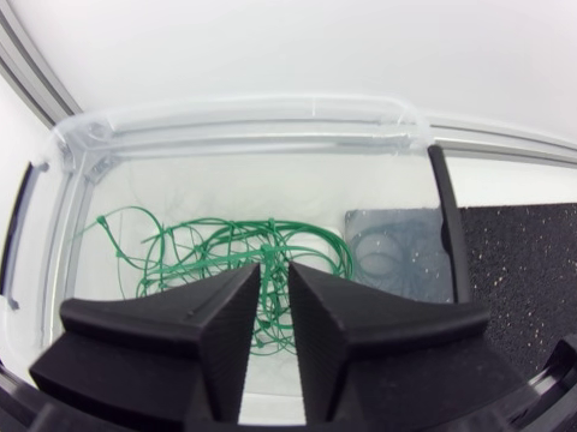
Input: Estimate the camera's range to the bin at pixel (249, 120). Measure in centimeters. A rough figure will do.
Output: 33cm.
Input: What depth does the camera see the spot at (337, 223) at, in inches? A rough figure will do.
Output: 12in.
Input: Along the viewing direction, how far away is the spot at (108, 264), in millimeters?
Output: 292mm.
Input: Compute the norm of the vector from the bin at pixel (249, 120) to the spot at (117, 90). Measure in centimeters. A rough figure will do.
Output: 18cm.
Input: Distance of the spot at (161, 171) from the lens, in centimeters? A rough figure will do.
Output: 34cm.
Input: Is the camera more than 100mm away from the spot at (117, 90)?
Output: Yes.
